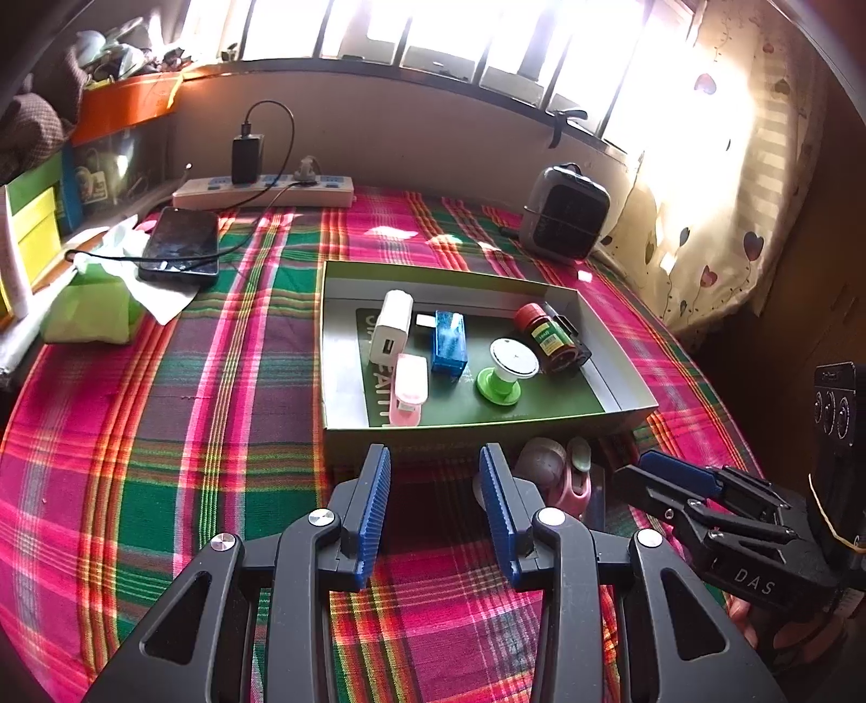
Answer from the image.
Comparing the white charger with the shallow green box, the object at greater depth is the white charger.
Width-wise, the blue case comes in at 2.5 cm.
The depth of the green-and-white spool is 20.0 cm.
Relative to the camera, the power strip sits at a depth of 34.4 cm.
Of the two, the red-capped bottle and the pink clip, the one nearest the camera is the pink clip.
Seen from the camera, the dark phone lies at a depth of 23.0 cm.
